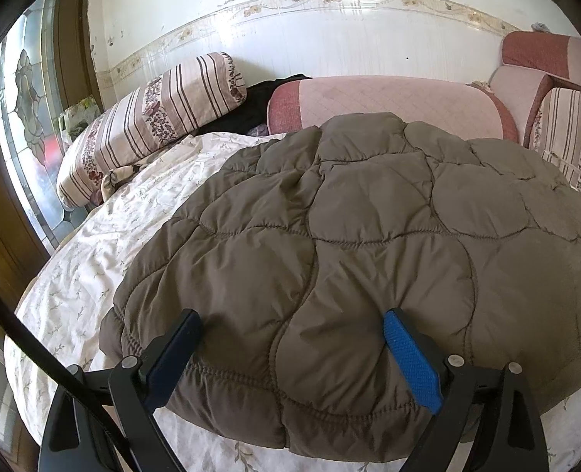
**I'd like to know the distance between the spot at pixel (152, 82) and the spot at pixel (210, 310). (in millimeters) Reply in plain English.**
The spot at pixel (152, 82) and the spot at pixel (210, 310) sit about 896 millimetres from each other.

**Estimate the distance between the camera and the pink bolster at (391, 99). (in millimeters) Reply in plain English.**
The pink bolster at (391, 99) appears at a camera distance of 520 millimetres.

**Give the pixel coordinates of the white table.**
I don't see any white table in this image.

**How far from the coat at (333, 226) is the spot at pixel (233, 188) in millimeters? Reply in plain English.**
The estimated distance from the coat at (333, 226) to the spot at pixel (233, 188) is 113 millimetres.

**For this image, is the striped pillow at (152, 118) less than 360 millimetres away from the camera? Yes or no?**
No

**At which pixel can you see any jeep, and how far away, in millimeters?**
I can't tell, because I don't see any jeep.

